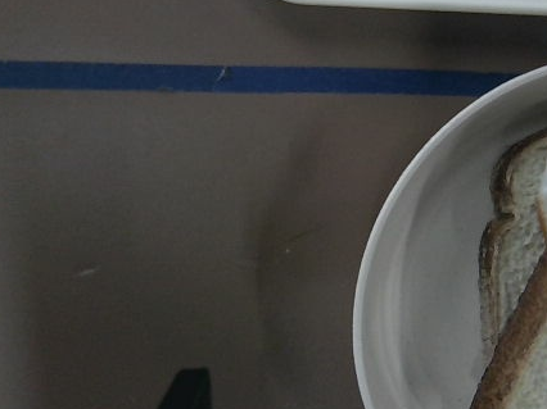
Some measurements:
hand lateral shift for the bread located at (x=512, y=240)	Right by 0.053 meters.
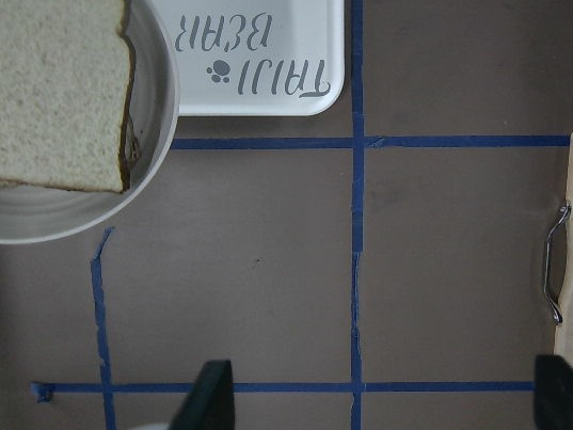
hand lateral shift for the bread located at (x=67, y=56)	Left by 0.155 meters.
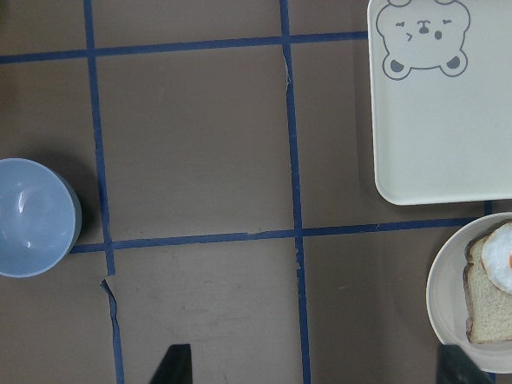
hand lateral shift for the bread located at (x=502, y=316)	Right by 0.257 meters.
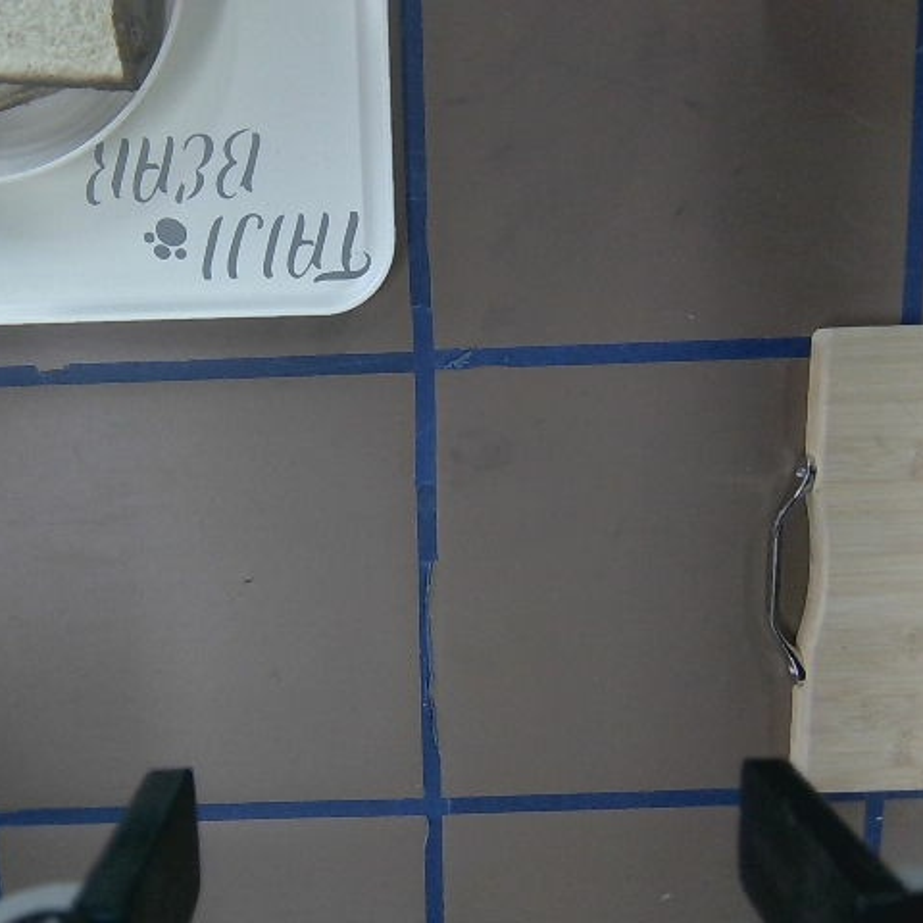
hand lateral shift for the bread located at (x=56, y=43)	Left by 0.157 meters.
